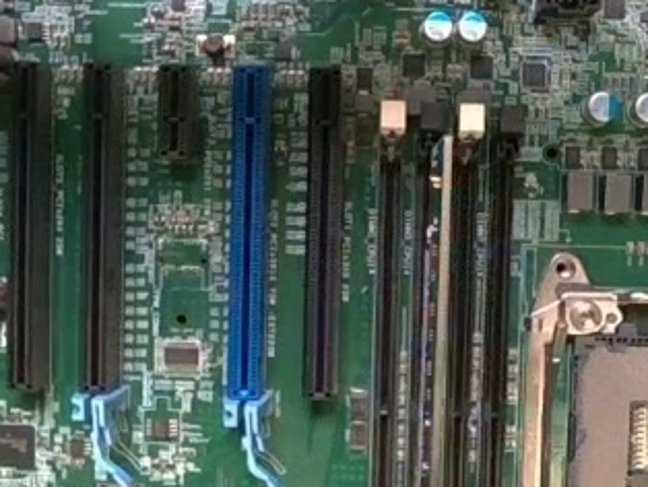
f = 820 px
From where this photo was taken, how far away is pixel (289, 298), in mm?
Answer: 230 mm.
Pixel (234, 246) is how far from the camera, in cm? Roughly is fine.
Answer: 22 cm.
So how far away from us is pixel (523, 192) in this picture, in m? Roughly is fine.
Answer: 0.23 m.
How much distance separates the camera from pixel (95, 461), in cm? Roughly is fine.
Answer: 23 cm.
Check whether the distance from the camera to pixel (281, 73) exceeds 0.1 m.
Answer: Yep.
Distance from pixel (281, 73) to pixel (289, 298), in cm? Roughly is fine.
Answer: 6 cm.
